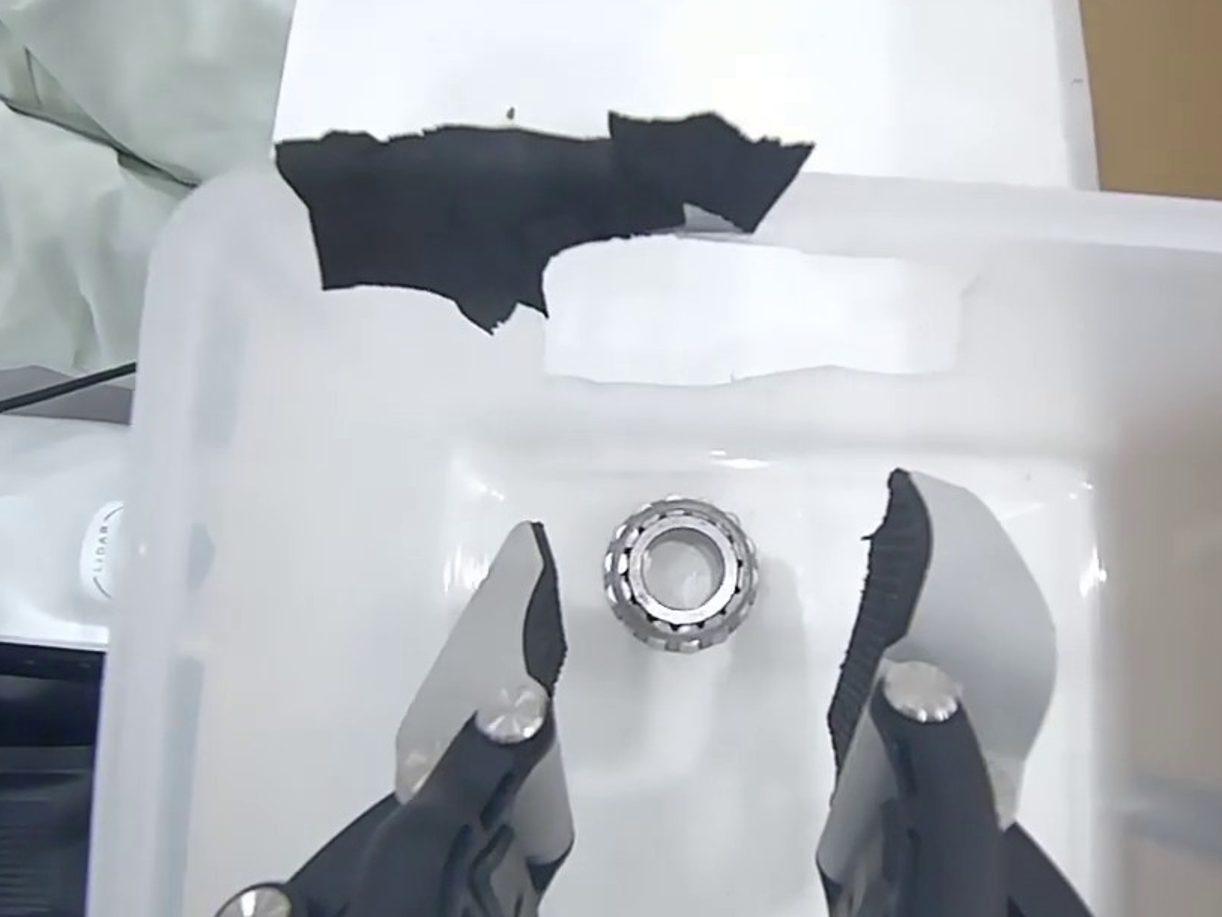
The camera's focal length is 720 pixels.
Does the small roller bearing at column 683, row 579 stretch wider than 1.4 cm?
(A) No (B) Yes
(B) Yes

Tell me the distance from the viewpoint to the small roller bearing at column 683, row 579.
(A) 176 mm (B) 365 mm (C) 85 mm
(A) 176 mm

